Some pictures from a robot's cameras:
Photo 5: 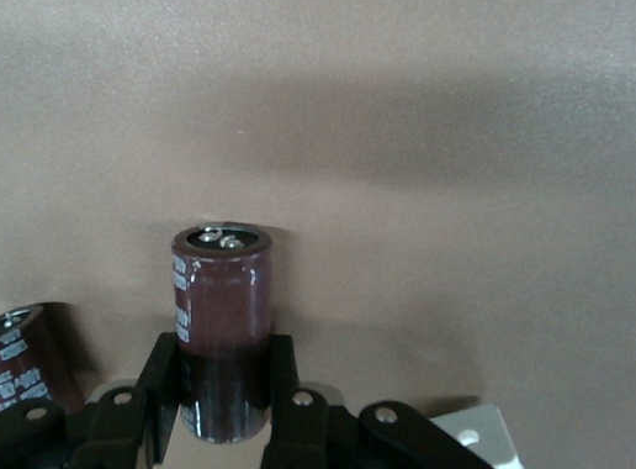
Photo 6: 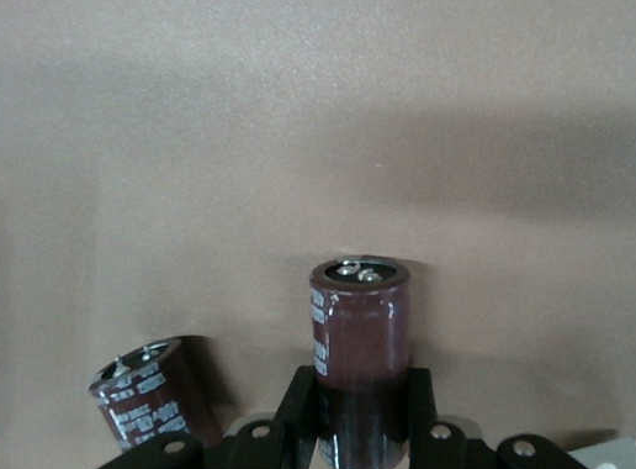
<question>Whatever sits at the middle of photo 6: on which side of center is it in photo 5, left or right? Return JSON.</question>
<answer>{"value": "left"}</answer>
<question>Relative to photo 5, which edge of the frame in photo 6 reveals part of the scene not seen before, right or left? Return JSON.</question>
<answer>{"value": "left"}</answer>
